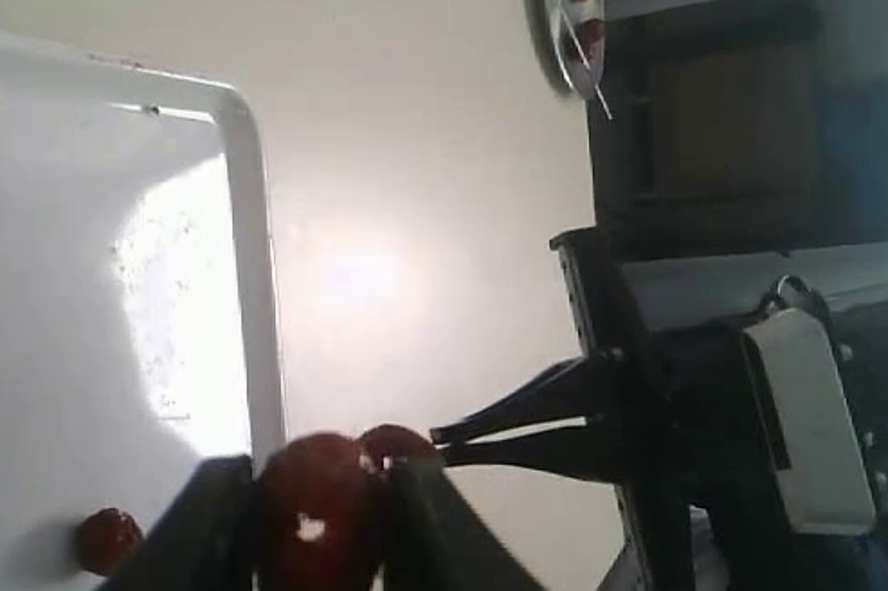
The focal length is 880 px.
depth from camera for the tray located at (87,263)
The tray located at (87,263) sits about 348 millimeters away.

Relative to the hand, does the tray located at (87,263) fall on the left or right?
Pretty sure it's left.

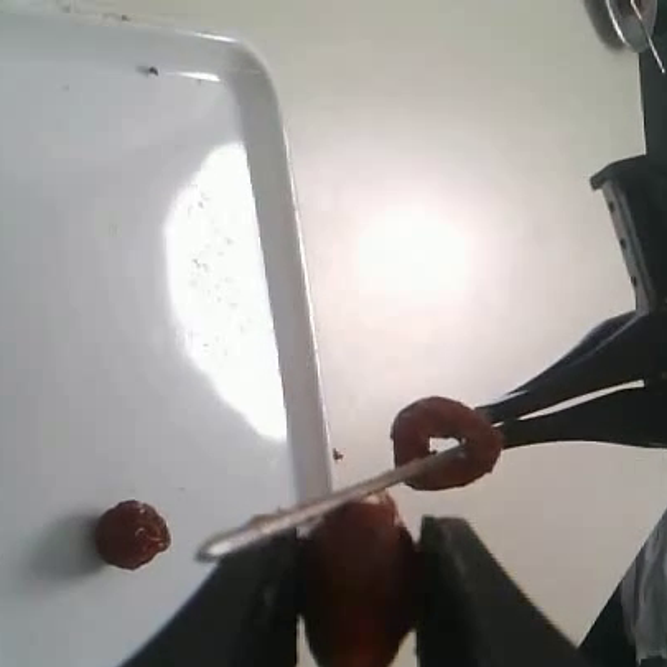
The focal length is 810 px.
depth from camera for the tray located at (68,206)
The tray sits about 290 millimeters away.

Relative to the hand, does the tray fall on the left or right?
Pretty sure it's left.

